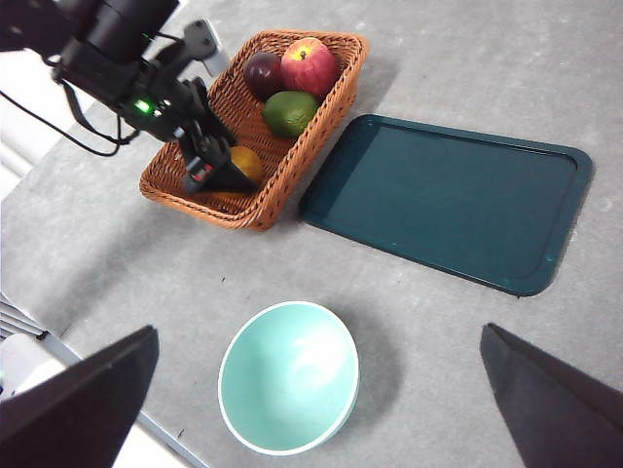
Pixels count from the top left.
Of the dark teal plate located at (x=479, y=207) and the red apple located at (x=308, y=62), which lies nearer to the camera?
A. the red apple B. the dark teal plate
B. the dark teal plate

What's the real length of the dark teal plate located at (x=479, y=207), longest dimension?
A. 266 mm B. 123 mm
A. 266 mm

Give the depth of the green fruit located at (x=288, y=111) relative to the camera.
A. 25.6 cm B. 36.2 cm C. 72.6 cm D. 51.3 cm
D. 51.3 cm

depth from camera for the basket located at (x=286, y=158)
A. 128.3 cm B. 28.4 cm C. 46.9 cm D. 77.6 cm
C. 46.9 cm

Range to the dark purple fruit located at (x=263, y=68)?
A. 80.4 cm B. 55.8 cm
B. 55.8 cm

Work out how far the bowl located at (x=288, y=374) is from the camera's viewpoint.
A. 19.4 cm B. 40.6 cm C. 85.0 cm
B. 40.6 cm

